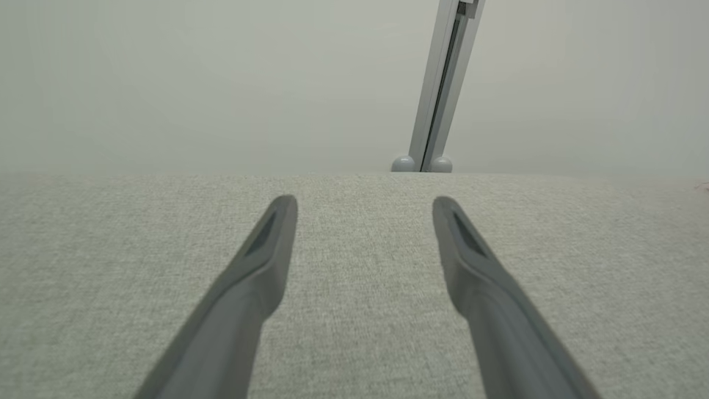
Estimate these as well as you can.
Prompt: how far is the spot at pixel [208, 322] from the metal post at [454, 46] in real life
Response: 56.5 cm

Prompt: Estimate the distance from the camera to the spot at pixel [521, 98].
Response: 58.7 cm

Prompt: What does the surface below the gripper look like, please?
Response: Pale, speckled, fabric-like surface

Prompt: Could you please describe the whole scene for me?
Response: Two grey gripper fingers reach forward over a mostly bare, pale grey-green surface. Behind it, a slightly tilted silver-grey metal post with rounded pieces at its base stands in front of a plain, pale background. A tiny bit of something pinkish shows at the right edge.

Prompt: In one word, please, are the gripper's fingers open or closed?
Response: Open

